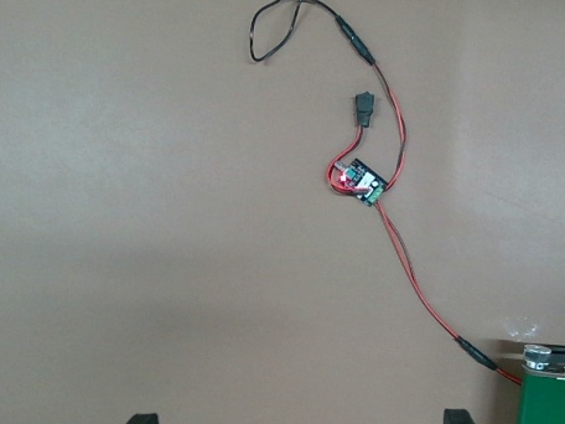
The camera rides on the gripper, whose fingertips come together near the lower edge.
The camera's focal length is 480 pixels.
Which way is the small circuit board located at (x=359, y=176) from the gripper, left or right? right
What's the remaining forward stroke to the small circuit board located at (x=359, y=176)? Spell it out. four hundred one millimetres
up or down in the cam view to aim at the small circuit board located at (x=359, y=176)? up
